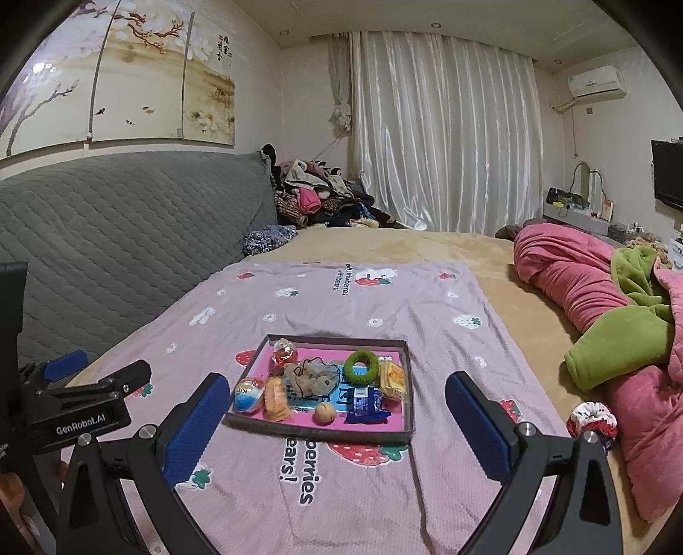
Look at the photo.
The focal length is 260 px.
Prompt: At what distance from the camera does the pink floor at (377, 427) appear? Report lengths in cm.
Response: About 37.1 cm.

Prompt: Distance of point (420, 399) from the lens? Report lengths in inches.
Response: About 16.3 in.

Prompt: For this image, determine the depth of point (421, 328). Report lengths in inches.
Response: About 23.2 in.

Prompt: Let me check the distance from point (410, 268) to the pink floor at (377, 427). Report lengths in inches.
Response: About 27.1 in.

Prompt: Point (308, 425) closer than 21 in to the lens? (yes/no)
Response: Yes.

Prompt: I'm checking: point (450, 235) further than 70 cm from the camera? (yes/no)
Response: Yes.

